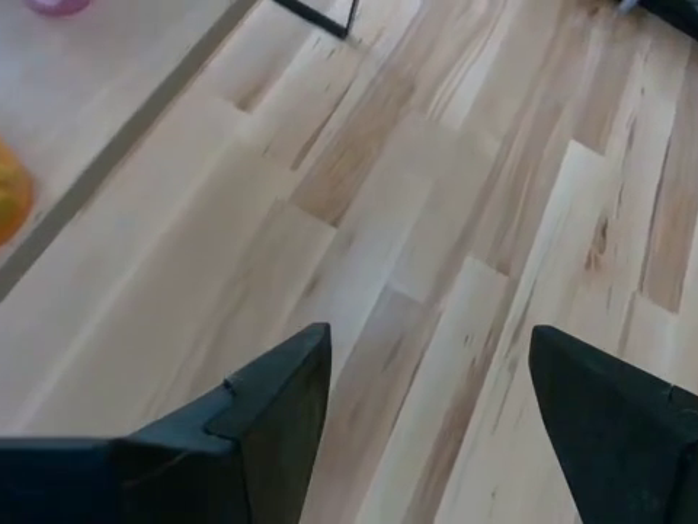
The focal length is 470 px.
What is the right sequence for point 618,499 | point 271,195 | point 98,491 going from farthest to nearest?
1. point 271,195
2. point 618,499
3. point 98,491

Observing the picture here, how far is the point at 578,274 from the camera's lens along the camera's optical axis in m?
0.344

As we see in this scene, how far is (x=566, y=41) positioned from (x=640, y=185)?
151 mm

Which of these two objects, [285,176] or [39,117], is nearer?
[39,117]

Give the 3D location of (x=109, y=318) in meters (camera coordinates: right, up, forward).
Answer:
(-0.135, -0.032, 0.282)

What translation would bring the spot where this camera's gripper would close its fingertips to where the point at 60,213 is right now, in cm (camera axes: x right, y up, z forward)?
(-10.9, 3.5, 4.4)

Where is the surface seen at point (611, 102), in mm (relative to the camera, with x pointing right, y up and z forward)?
(238, 145, 405)

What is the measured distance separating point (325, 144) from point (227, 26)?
0.158m

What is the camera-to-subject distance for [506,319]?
32.3cm

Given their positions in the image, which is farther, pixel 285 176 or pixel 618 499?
pixel 285 176

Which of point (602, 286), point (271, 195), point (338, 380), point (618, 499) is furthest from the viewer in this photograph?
point (602, 286)

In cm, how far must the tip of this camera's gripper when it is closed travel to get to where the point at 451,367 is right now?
21.0

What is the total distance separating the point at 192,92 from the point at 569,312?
0.309 meters

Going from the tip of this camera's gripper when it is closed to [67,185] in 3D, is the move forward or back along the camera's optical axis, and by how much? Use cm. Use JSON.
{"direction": "forward", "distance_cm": 4.3}

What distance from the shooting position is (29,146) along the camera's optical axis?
15.2 cm

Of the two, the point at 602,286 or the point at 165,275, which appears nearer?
the point at 165,275

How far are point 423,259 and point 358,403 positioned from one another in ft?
0.349

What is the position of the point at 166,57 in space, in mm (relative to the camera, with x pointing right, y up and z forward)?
(-63, 71, 170)

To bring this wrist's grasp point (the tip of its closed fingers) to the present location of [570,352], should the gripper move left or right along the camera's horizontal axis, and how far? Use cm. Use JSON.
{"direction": "right", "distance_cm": 2.0}

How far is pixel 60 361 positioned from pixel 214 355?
7.9 centimetres

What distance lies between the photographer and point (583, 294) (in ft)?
1.114

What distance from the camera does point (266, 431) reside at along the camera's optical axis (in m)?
0.067

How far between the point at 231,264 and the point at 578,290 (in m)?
0.249

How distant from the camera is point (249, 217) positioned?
12.38 inches

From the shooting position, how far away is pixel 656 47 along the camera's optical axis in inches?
17.27

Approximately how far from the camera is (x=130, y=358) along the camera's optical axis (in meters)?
0.277

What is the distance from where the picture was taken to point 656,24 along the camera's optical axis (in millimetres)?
450
